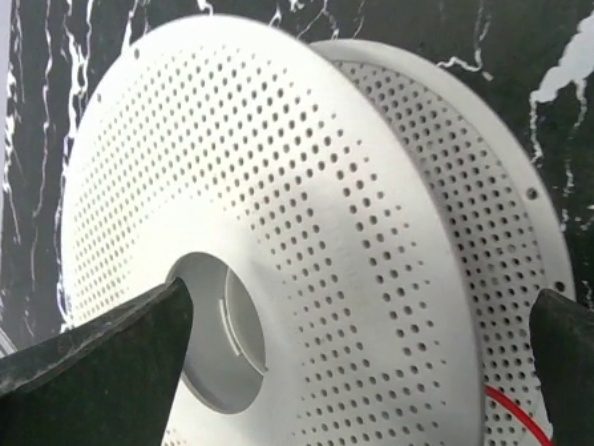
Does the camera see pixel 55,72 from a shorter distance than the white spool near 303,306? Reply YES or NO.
NO

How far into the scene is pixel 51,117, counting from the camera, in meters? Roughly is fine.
Maybe 0.40 meters.

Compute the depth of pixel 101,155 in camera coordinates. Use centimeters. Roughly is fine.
It's about 22 centimeters away.

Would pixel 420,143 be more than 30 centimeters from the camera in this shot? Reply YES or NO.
NO

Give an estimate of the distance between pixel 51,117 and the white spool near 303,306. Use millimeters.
Approximately 305 millimeters.

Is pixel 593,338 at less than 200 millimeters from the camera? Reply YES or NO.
YES

